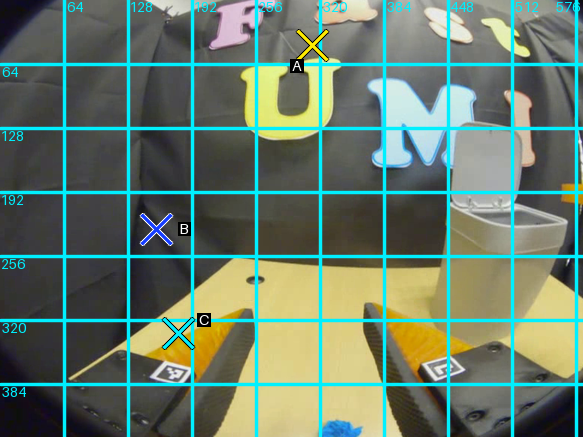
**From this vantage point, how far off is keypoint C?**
~44.7 cm

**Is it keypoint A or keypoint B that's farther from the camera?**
keypoint B

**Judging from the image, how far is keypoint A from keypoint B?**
~107.4 cm

